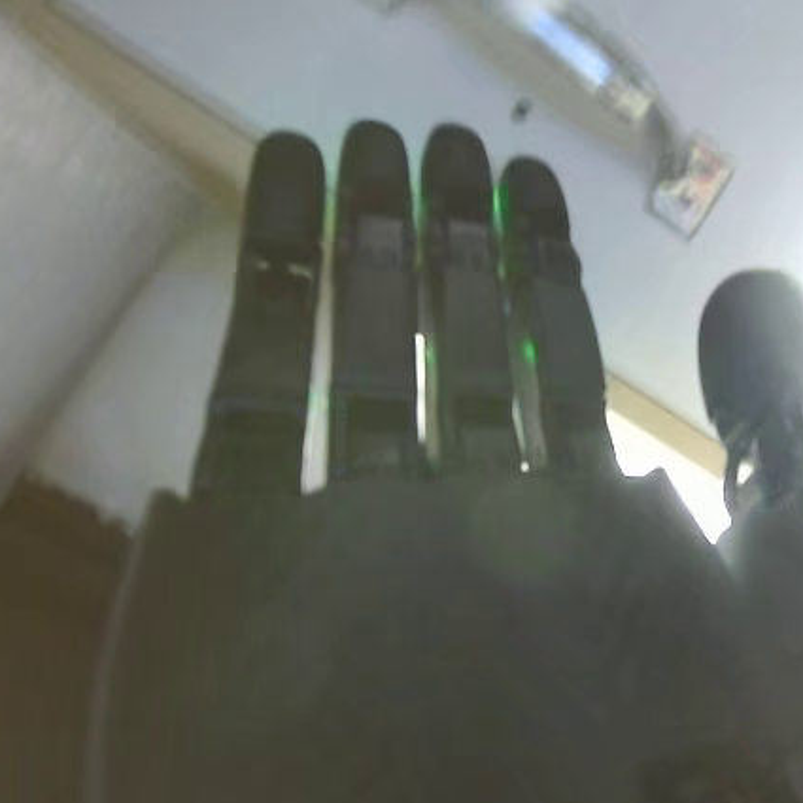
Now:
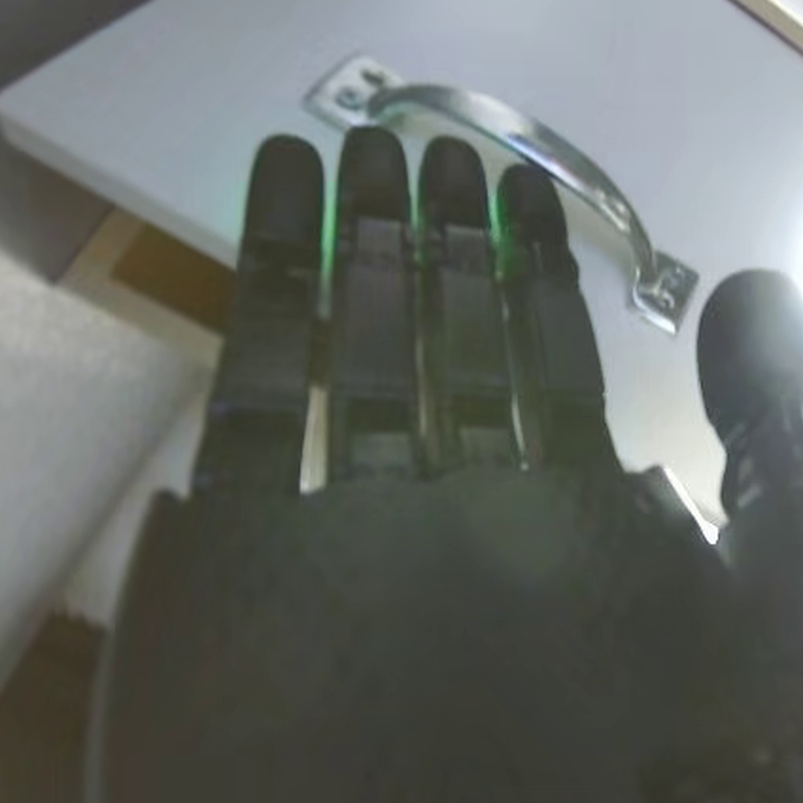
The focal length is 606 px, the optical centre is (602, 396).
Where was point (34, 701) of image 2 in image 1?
[21, 571]
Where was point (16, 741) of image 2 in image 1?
[2, 611]
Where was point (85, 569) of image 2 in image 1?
[60, 426]
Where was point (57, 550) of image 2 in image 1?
[20, 398]
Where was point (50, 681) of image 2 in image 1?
[37, 551]
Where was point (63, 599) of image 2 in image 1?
[37, 465]
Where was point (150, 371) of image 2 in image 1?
[125, 182]
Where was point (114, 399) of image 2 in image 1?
[78, 210]
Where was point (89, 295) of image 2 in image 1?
[15, 20]
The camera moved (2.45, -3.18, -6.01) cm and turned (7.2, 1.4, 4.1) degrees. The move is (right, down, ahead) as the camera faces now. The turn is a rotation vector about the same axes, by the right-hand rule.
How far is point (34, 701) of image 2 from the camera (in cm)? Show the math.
Match in image 1: (21, 571)
Lens distortion: too large to triangulate
Depth by eye: about 44.5 cm
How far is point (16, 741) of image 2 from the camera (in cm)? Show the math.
Match in image 1: (2, 611)
Lens distortion: too large to triangulate
Depth by eye: about 44.0 cm
